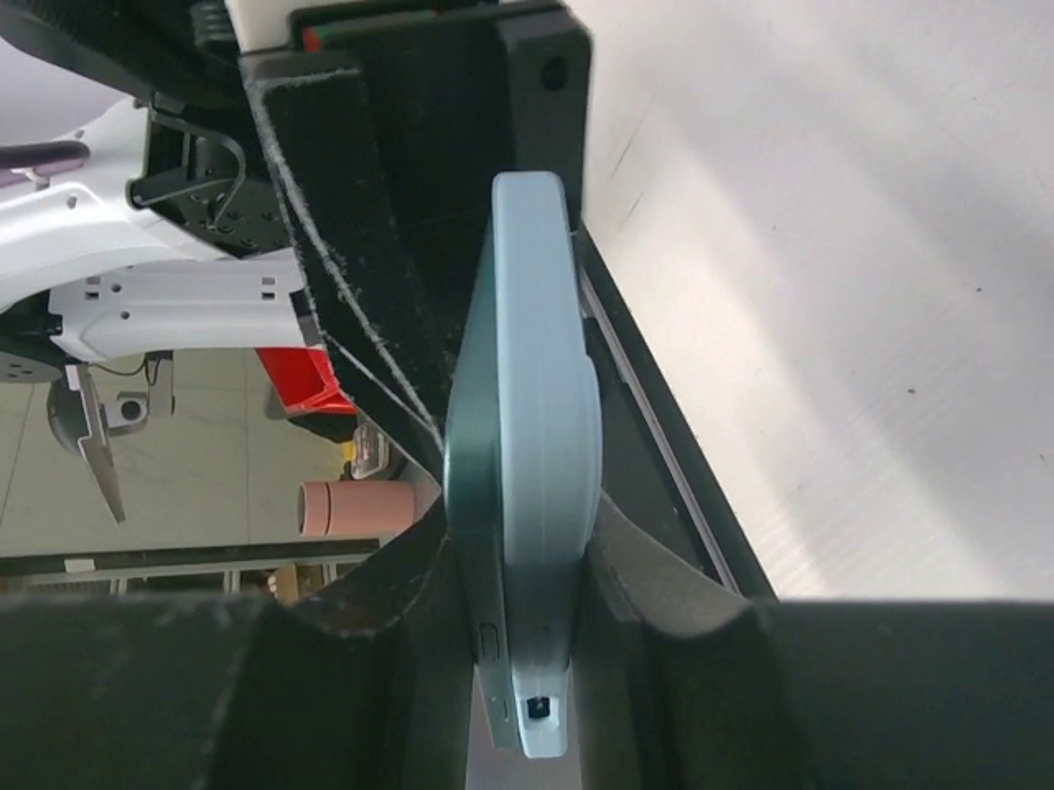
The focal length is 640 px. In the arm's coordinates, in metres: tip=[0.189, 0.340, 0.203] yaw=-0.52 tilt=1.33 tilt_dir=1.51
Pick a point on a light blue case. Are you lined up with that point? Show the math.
Light blue case: pixel (544, 412)
Going straight down, the gripper lands at: (975, 489)
Gap right in the picture ~ 0.064 m (as if seen from straight overhead; perspective puts the point's pixel left of the landing spot)
Gap up in the picture ~ 0.005 m
Picture right, in the arm's axes = (cos(yaw), sin(yaw)) = (cos(-0.52), sin(-0.52)) = (0.868, -0.497)
Picture up, in the arm's axes = (-sin(yaw), cos(yaw)) = (0.497, 0.868)
Move = gap right * picture right + gap up * picture up = 0.064 * (0.868, -0.497) + 0.005 * (0.497, 0.868) = (0.058, -0.027) m
Target = tip + move = (0.189, 0.340) + (0.058, -0.027) = (0.247, 0.313) m
Length of the move = sqrt(0.058**2 + (-0.027)**2) = 0.064 m
Lined up (within 0.02 m)? 0.064 >= 0.02, so no
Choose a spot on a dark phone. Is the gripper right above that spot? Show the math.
Dark phone: pixel (470, 494)
Going straight down, the gripper lands at: (975, 489)
Gap right in the picture ~ 0.050 m (as if seen from straight overhead; perspective puts the point's pixel left of the landing spot)
Gap up in the picture ~ -0.005 m
Picture right, in the arm's axes = (cos(yaw), sin(yaw)) = (cos(-0.52), sin(-0.52)) = (0.868, -0.497)
Picture up, in the arm's axes = (-sin(yaw), cos(yaw)) = (0.497, 0.868)
Move = gap right * picture right + gap up * picture up = 0.050 * (0.868, -0.497) + (-0.005) * (0.497, 0.868) = (0.041, -0.029) m
Target = tip + move = (0.189, 0.340) + (0.041, -0.029) = (0.230, 0.311) m
Length of the move = sqrt(0.041**2 + (-0.029)**2) = 0.050 m
Lined up (within 0.02 m)? 0.050 >= 0.02, so no
